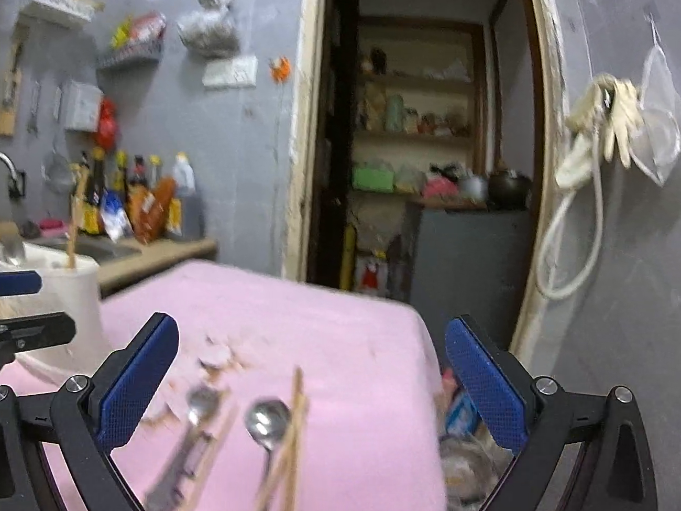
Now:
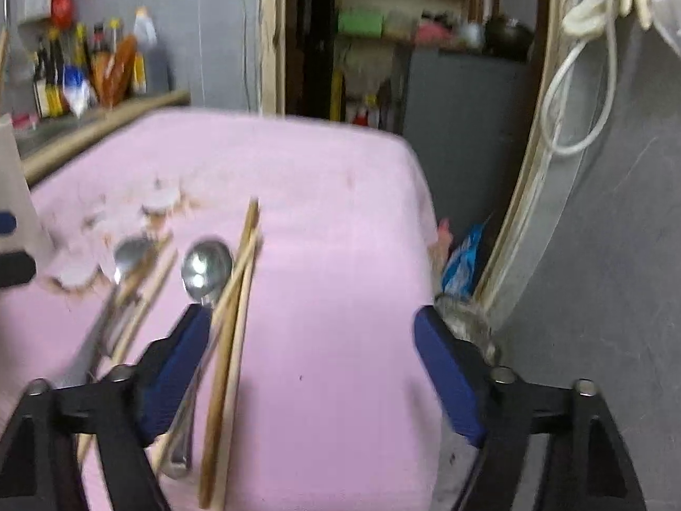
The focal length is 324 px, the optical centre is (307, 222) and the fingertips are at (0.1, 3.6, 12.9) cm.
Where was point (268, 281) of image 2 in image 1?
[316, 433]
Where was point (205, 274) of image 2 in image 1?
[269, 426]
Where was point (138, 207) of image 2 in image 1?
[194, 359]
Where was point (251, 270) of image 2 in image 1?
[303, 423]
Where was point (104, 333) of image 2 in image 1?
[185, 460]
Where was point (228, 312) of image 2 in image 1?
[288, 454]
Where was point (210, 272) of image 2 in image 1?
[273, 424]
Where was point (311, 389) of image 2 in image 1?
out of view
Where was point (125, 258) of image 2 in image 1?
[197, 404]
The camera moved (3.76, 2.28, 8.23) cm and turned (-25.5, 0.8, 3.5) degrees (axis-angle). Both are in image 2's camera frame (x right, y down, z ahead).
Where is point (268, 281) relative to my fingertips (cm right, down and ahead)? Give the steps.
Same point in image 1: (316, 433)
Lens distortion: too large to triangulate
Depth by eye ~ 21.2 cm
Right of the camera = (x - centre x) * depth / focal length = (268 - 307) * 21.2 / 324 = -2.6 cm
Down from the camera = (y - centre y) * depth / focal length = (281 - 222) * 21.2 / 324 = 3.9 cm
Offset = (right, down, depth) - fingertips = (-2.6, 3.9, 21.2) - (0.1, 3.6, 12.9) = (-2.7, 0.3, 8.3) cm
Between the fingers? no
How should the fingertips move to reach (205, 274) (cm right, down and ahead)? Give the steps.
Same point in image 1: (269, 426)
Lens distortion: large, but it mostly cancels out here
Corrected for the turn = (269, 426) rotated by (25.5, -0.8, -3.5) degrees = (277, 262)
Parallax in x = 277 - 205 = 72 px
Pixels from centre = 277 - 307 = -30 px
Depth = (focal length * move right - pixels from centre * move ahead) / parallax = (324 * 3.76 - (-30) * 8.23) / 72 = (1218.24 - (-246.9)) / 72 = 1465.14 / 72 = 20.3 cm
Right of the camera ~ -6.8 cm
Down from the camera ~ 3.5 cm
Offset = (right, down, depth) - fingertips = (-6.8, 3.5, 20.3) - (0.1, 3.6, 12.9) = (-6.9, -0.1, 7.4) cm
Between the fingers? no
